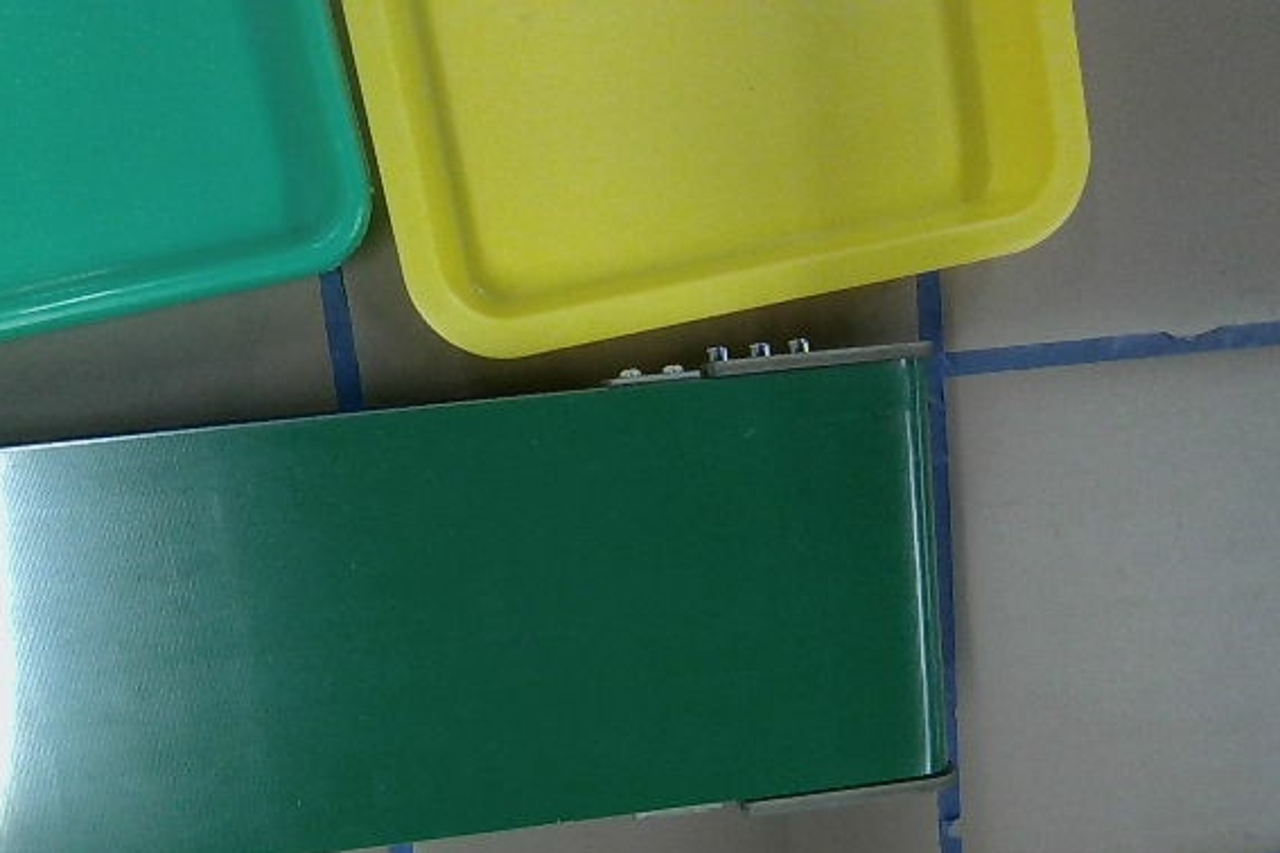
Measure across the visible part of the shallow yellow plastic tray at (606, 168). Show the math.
Physical span ≈ 26.1 cm
Edge pixels: (382, 178), (1082, 178)
Span in the image = 1082 - 382 = 700 px
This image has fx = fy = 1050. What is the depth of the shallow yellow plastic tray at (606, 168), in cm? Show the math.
Depth = focal length × physical span / span in the image = 1050 × 26.1 / 700 = 39.1 cm
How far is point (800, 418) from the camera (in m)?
0.36
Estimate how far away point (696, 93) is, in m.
0.41
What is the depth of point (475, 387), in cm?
41.5
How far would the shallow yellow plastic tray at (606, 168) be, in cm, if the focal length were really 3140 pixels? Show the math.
Depth = focal length × physical span / span in the image = 3140 × 26.1 / 700 = 117.1 cm
